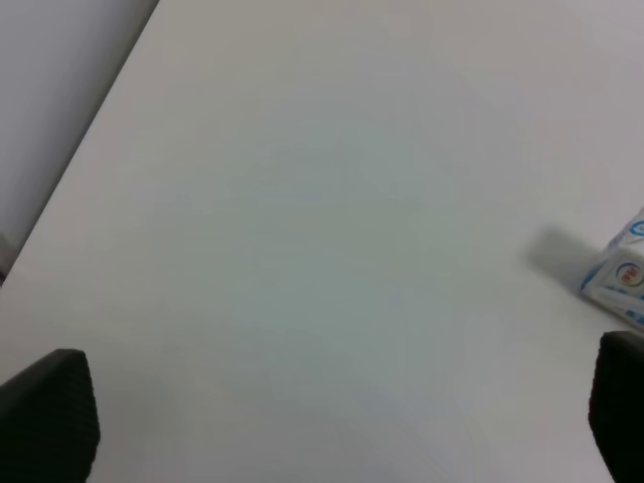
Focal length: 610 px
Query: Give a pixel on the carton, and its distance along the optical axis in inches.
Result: (623, 273), 14 in
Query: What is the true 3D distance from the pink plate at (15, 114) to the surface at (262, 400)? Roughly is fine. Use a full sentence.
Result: There isn't a pink plate in this view.
